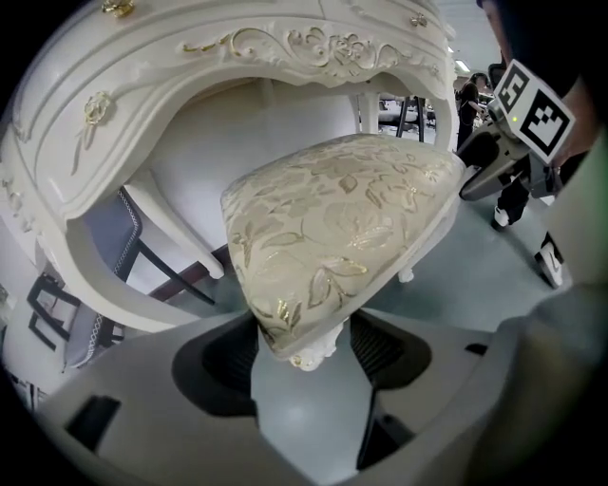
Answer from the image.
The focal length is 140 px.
**Question:** Please verify whether the lens is less than 100 mm from point 377,345.
**Answer:** Yep.

**Question:** How far from the camera would you say point 199,357 is, in mm? Just the number.
**Answer:** 33

**Question:** how much further back is point 224,156 compared to point 355,327
In mm, please. Just the number.
**Answer:** 294

**Question:** Give the depth of point 199,126 relative to the camera. In mm, please. Just the number.
**Answer:** 278

**Question:** Give me the range from the camera to point 271,147. In mm, please. Just the number.
**Answer:** 421

**Question:** distance camera point 246,116
In mm, please. Just the number.
**Answer:** 322

**Question:** Please estimate how far point 199,126 lies from point 199,357. In mm, please. Just the number.
**Answer:** 513

